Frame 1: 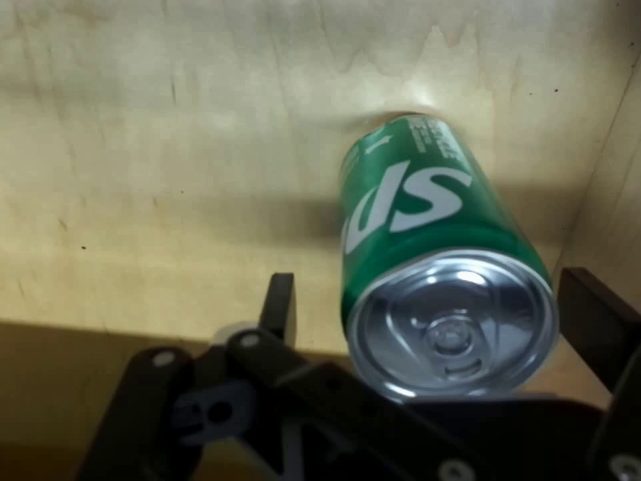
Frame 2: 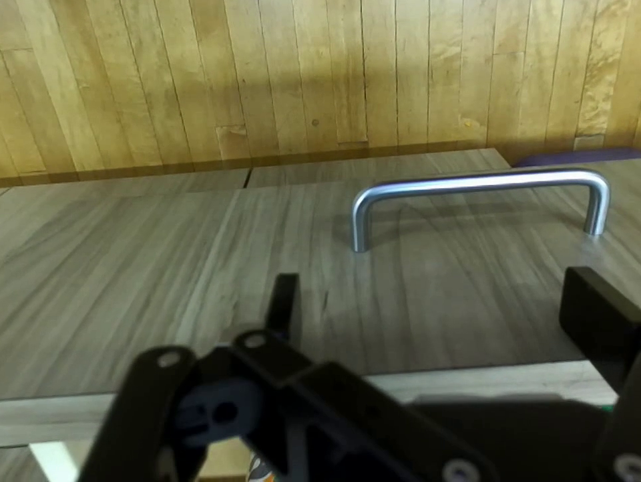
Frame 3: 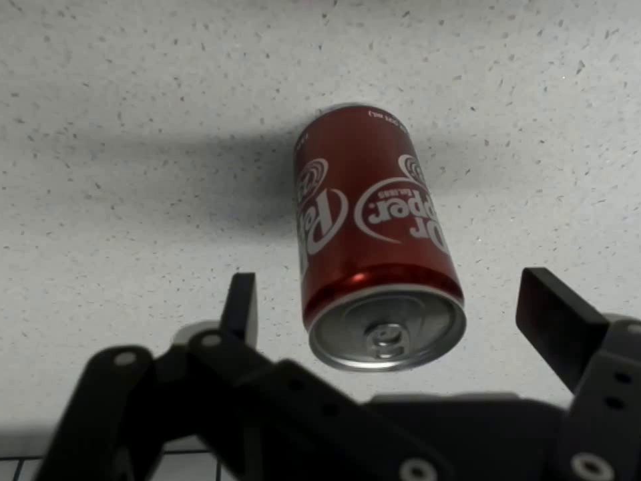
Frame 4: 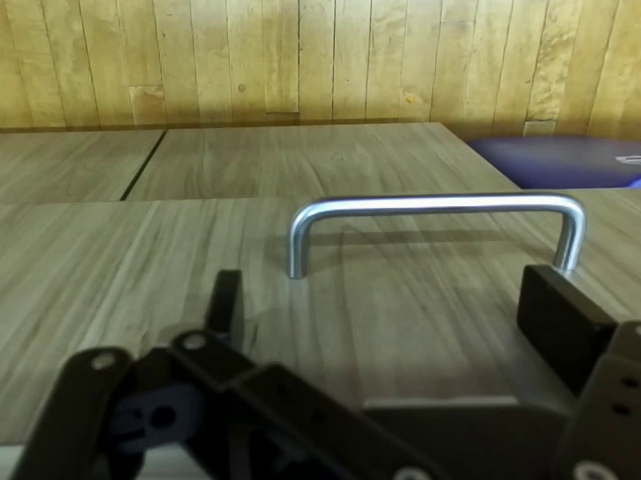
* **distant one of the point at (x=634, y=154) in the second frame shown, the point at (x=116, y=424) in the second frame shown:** The point at (x=634, y=154) in the second frame shown
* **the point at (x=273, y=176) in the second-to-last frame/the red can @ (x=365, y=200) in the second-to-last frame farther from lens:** The point at (x=273, y=176) in the second-to-last frame
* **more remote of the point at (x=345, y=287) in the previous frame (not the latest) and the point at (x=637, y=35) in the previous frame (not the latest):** The point at (x=637, y=35) in the previous frame (not the latest)
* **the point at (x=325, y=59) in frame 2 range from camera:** 870 mm
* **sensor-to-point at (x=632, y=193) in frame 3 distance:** 277 mm
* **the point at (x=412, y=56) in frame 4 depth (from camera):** 874 mm
